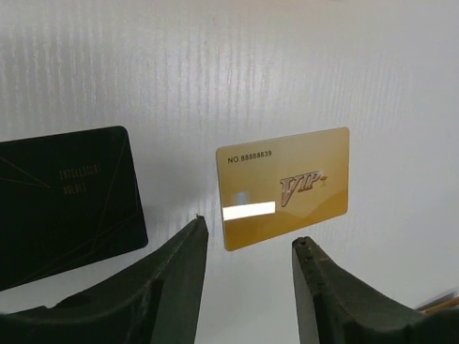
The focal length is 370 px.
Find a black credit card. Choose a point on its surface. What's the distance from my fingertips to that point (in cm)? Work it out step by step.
Where the fingertips would meet: at (251, 245), depth ≈ 14.9 cm
Black credit card: at (53, 205), depth ≈ 13.7 cm
Ahead = object depth − fingertip depth = 13.7 − 14.9 = -1.2 cm
Right of the fingertips ≈ -7.4 cm
Down from the fingertips ≈ -1.6 cm
Straight-line distance = √(ahead² + right² + down²) = √((-1.2)² + (-7.4)² + (-1.6)²) = 7.7 cm
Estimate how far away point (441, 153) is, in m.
0.271
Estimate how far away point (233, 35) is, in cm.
16.0
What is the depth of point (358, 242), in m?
0.243
